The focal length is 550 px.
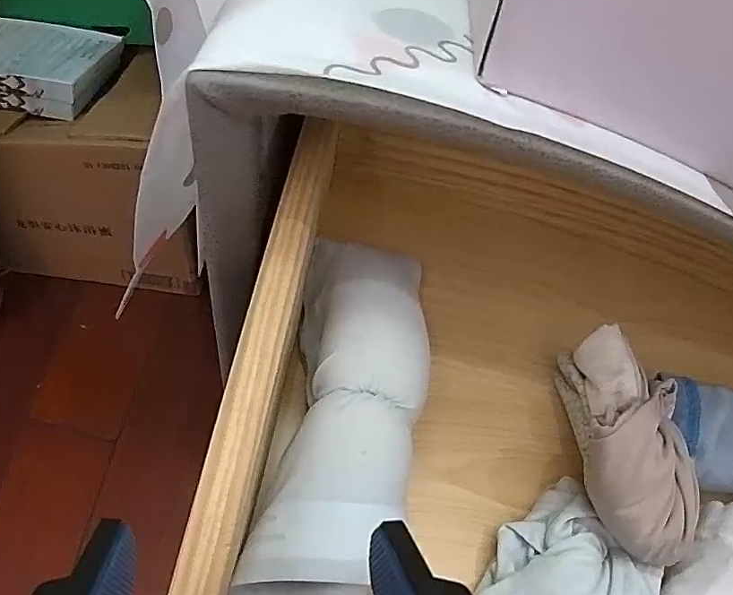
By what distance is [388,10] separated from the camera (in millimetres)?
201

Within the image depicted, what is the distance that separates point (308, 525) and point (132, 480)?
0.412 meters

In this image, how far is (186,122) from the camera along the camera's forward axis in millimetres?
185

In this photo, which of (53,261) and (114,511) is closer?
(114,511)

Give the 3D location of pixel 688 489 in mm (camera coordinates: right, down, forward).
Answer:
(150, 77, 207)

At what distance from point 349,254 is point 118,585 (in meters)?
0.200

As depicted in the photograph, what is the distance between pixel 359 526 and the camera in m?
0.170

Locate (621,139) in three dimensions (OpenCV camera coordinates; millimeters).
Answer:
(94, -59, 180)

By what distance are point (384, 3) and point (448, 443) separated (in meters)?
0.197

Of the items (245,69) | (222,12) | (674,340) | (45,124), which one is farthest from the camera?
(45,124)

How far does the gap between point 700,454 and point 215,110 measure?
0.895ft

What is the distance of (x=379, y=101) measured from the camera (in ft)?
0.551

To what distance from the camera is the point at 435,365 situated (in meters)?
0.278

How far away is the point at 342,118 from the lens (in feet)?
0.579

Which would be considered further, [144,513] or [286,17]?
[144,513]

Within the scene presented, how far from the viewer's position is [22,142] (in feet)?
1.437

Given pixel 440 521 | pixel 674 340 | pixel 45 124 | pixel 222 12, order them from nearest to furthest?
pixel 222 12, pixel 440 521, pixel 674 340, pixel 45 124

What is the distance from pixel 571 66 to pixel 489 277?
16.4 centimetres

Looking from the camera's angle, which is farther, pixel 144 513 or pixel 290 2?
pixel 144 513

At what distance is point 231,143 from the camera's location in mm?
195

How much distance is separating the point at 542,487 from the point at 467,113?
0.589 feet

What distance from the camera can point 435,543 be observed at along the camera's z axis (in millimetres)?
227

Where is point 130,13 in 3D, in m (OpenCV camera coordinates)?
(-0.244, -0.333, 0.524)
